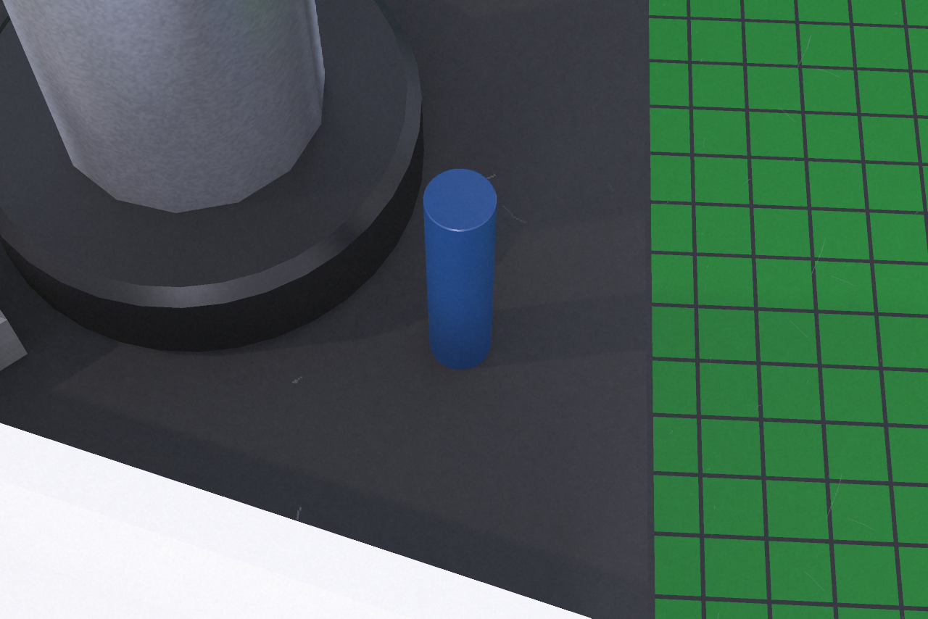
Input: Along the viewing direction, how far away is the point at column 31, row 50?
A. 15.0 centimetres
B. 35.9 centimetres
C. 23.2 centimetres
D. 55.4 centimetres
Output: B
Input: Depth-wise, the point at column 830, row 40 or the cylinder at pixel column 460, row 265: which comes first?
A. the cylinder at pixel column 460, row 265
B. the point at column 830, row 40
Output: A
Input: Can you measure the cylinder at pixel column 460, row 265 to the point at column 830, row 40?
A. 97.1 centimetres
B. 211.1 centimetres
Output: A
